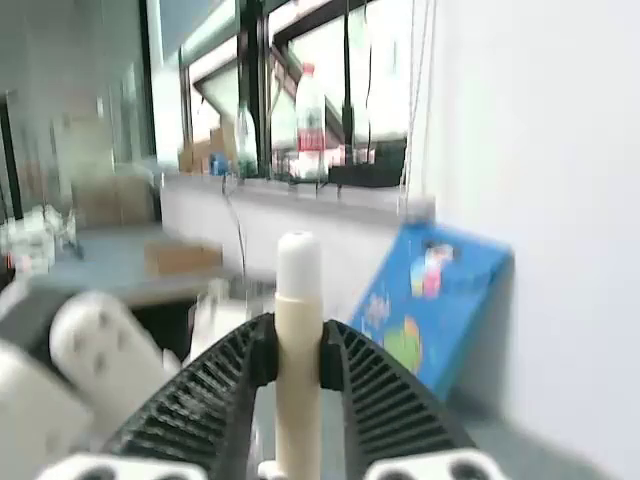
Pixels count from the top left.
Is the surface at column 290, row 51 less than 600 millimeters away from where the picture was taken? Answer yes or no. No
What's the depth to the surface at column 401, row 112? 953 millimeters
Taking 70 millimeters as the threshold, is the surface at column 222, row 353 beyond it from the camera? Answer yes or no. Yes
With the surface at column 509, row 29 as zero, what's the depth of the surface at column 315, row 183? 391 millimeters
distance from camera to the surface at column 465, row 165? 604 millimeters
Estimate, in the real 3D scene, the distance from the surface at column 222, row 353 to the surface at column 465, row 165. 552 millimeters
I'd like the distance from the camera to the surface at column 623, row 393. 462 millimeters
